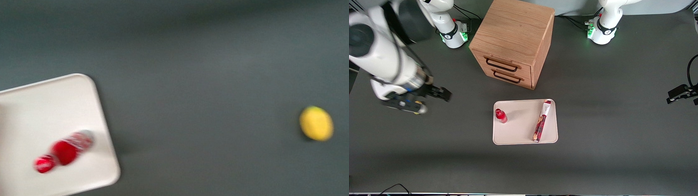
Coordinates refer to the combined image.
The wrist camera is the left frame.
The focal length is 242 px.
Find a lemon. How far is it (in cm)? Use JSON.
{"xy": [315, 124], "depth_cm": 56.7}
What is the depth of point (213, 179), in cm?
60.7
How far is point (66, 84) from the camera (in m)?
0.552
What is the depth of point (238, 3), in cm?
56.4
